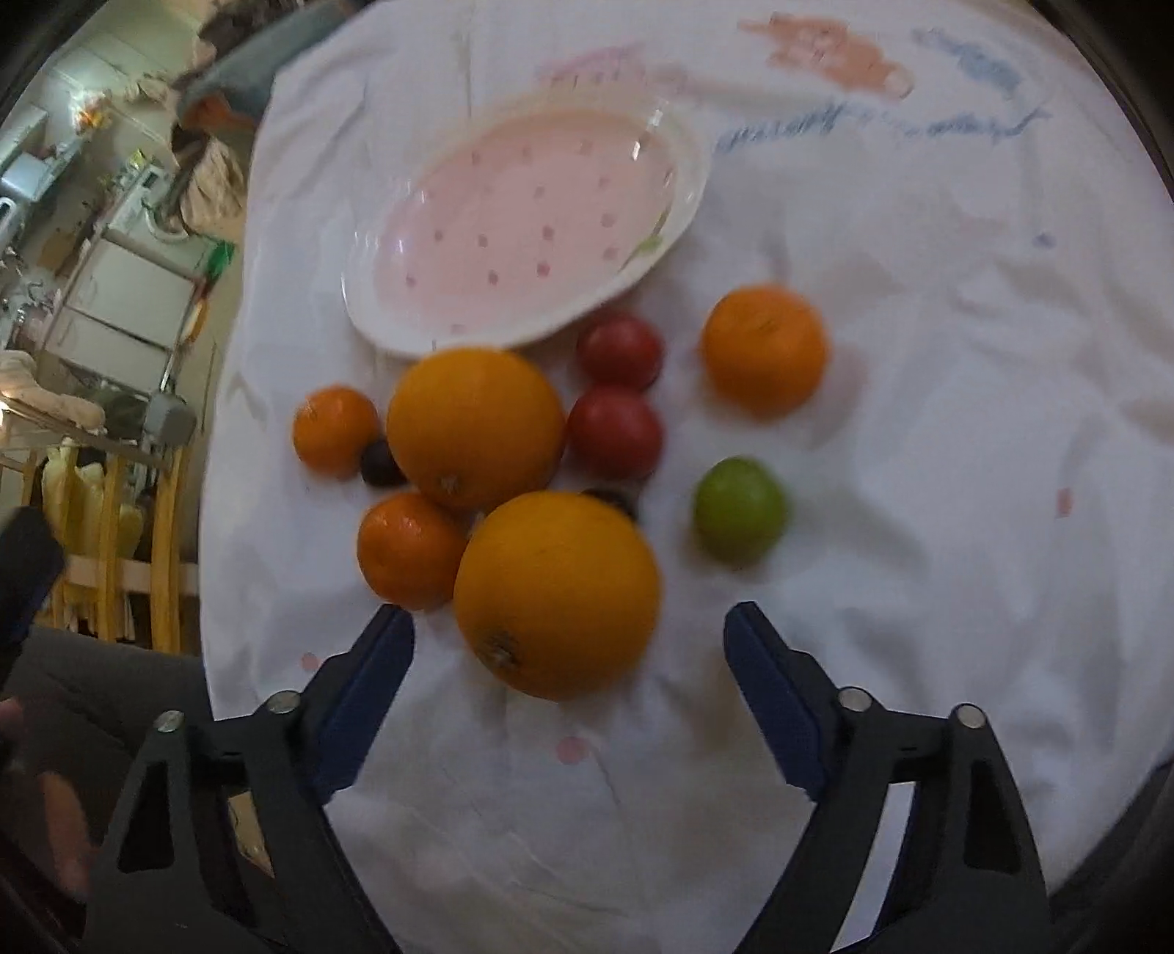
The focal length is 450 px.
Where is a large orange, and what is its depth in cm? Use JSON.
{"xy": [556, 601], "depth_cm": 9.7}
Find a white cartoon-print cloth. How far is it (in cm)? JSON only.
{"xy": [519, 826], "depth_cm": 11.9}
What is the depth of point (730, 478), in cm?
12.4
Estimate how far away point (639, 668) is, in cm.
12.9
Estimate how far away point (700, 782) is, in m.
0.107
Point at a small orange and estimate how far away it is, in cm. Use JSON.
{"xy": [764, 343], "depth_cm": 12.3}
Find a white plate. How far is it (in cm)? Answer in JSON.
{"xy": [552, 203], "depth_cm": 20.5}
